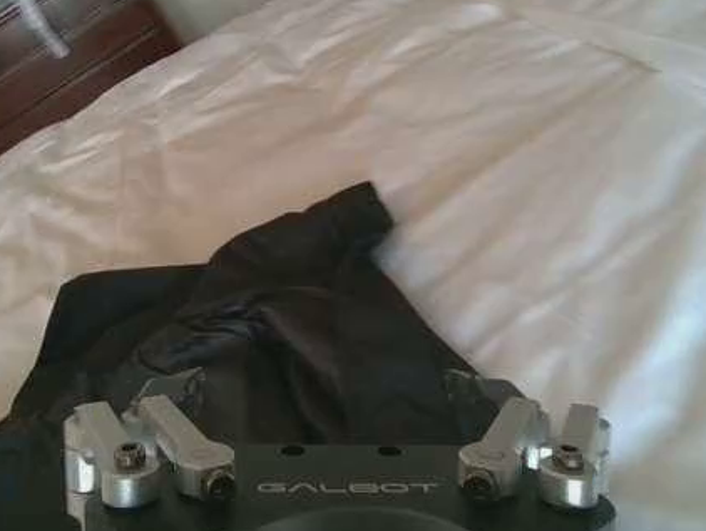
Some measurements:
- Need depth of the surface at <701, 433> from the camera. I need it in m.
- 0.382 m
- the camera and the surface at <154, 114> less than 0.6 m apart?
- no
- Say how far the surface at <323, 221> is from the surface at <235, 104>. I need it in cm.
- 59.4 cm
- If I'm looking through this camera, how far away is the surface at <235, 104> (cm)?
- 113.0 cm
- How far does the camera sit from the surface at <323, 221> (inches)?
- 24.3 in
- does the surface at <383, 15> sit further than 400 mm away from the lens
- yes
